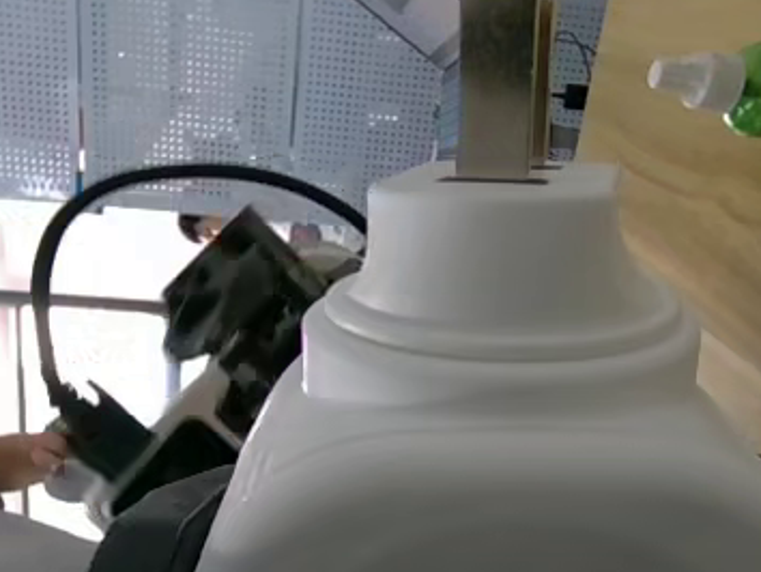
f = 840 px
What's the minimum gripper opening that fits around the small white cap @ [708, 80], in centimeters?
roughly 2.4 cm
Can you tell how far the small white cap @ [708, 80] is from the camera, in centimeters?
roughly 39.1 cm
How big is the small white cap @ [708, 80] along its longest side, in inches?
roughly 1.7 in
